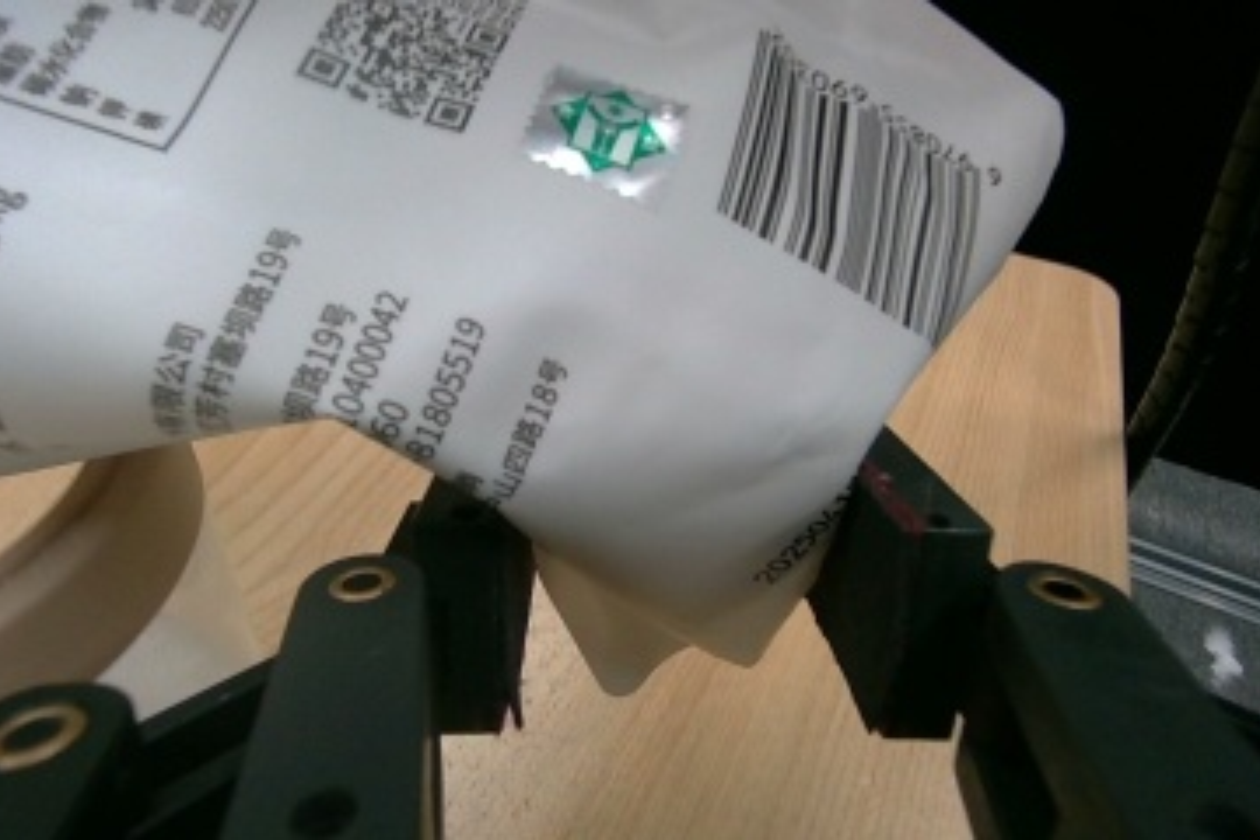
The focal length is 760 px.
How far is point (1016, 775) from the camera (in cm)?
6.9
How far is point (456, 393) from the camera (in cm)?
7.1
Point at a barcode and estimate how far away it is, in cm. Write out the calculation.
Position in the image: (852, 187)
Endpoints: (742, 120), (969, 259)
Span in pixels = sqrt((969 - 742)**2 + (259 - 120)**2) = 266 px
Real span ~ 2.8 cm
Depth = focal length * real span / span in pixels = 760 * 2.8 / 266 = 8.0 cm
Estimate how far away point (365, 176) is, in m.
0.07
